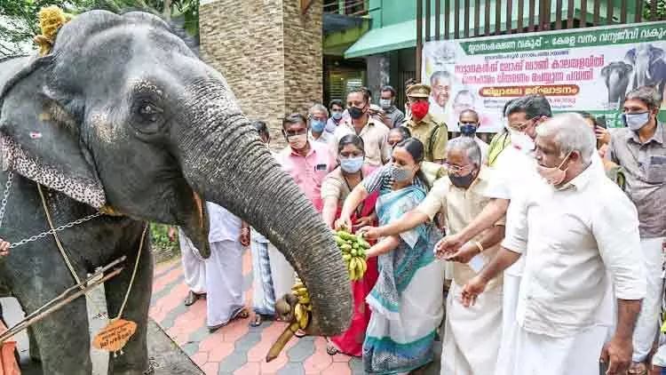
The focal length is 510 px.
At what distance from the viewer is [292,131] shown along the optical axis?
177 inches

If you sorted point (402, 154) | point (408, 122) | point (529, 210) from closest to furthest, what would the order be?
1. point (529, 210)
2. point (402, 154)
3. point (408, 122)

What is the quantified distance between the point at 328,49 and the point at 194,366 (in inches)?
384

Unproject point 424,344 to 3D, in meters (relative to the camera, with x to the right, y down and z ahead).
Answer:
(0.65, 1.10, 3.62)

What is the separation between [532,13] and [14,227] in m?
5.19

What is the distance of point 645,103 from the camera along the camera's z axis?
3.75 meters

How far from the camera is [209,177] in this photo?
67.0 inches

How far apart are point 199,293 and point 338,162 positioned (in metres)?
2.40

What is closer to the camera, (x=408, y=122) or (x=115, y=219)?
(x=115, y=219)

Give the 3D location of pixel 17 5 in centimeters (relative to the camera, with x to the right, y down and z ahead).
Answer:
(-680, -391, 1108)

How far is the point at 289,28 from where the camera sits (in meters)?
9.20

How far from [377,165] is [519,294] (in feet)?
7.39

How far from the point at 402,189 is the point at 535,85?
2894 mm

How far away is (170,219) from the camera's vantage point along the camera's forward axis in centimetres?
194

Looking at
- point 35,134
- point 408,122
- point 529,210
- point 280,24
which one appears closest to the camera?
point 35,134

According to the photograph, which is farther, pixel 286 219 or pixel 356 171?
pixel 356 171

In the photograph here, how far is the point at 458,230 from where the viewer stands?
10.9 feet

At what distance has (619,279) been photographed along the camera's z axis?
226 cm

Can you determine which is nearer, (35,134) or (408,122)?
(35,134)

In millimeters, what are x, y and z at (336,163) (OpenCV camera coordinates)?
(28, -212, 4625)

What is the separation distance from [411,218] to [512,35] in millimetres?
3279

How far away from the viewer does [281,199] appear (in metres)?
1.65

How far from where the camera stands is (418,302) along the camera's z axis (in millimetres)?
3521
